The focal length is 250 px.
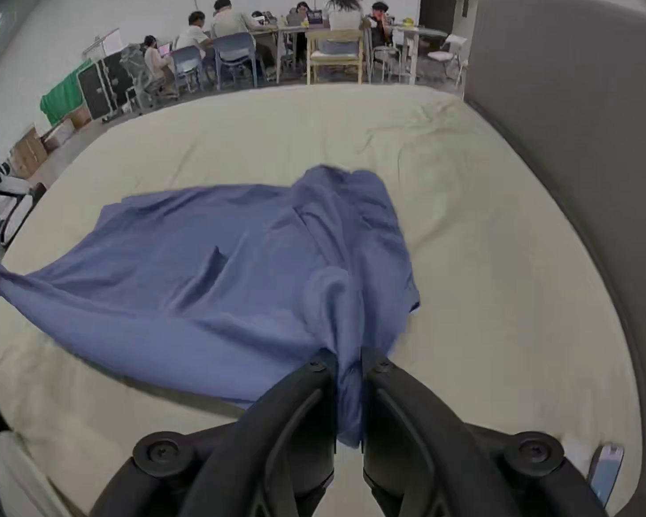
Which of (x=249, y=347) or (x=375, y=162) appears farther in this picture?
(x=375, y=162)

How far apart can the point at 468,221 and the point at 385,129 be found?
37.6 cm

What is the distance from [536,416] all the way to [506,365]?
0.269 ft

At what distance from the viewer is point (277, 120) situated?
0.689 metres

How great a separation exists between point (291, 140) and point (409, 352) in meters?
0.547

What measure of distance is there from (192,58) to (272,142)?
3.098 metres

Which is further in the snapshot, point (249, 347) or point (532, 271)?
point (532, 271)

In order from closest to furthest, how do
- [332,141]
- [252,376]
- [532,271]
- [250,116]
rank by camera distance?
[252,376], [532,271], [332,141], [250,116]

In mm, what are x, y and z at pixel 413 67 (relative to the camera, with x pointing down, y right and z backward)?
(-2120, 959, -2143)

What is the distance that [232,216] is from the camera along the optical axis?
393 millimetres

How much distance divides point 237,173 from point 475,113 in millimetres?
839

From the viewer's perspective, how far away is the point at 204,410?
0.797 feet

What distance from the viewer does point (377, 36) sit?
2556mm

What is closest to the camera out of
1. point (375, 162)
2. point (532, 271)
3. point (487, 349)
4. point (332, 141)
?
point (487, 349)

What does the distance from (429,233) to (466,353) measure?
0.197m

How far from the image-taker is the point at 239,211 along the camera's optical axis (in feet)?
1.307

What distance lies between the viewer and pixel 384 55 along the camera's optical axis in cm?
290.6

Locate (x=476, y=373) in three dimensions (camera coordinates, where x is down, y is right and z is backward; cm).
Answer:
(13.9, 17.8, -24.1)

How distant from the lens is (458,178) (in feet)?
1.509

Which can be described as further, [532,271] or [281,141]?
[281,141]

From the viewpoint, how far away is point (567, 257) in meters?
0.313

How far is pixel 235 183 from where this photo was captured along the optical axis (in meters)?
0.496

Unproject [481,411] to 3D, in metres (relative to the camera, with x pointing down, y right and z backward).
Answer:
(0.177, 0.173, -0.213)
